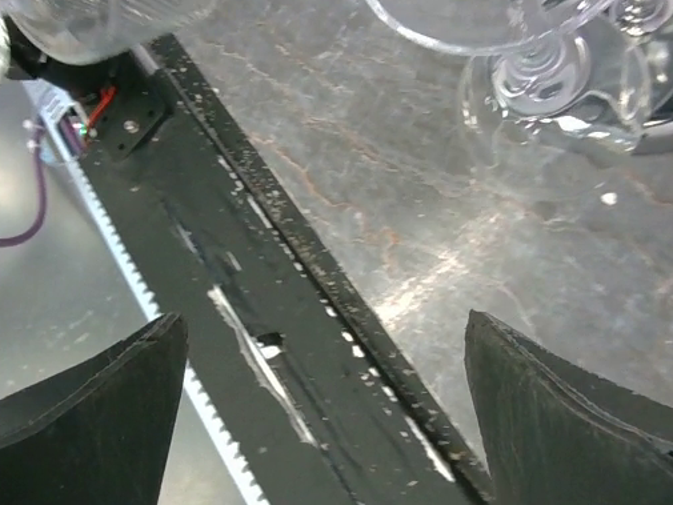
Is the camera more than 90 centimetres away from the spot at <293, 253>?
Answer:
no
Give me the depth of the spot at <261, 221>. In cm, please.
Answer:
The depth is 42.5 centimetres.
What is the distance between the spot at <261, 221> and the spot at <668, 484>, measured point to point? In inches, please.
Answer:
14.9 inches or so.
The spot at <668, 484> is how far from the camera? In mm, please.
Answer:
The spot at <668, 484> sits about 60 millimetres away.
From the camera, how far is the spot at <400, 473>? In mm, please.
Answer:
The spot at <400, 473> sits about 343 millimetres away.
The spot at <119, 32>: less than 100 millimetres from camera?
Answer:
no
